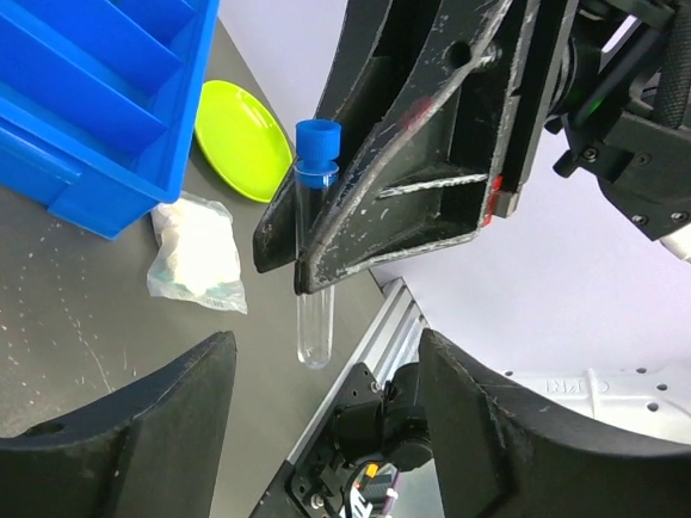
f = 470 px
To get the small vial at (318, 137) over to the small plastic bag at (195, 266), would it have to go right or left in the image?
Left.

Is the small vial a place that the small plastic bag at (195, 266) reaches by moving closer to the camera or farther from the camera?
Closer.

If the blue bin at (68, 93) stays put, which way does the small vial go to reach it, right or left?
Left.

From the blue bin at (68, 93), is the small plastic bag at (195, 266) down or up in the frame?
Down.

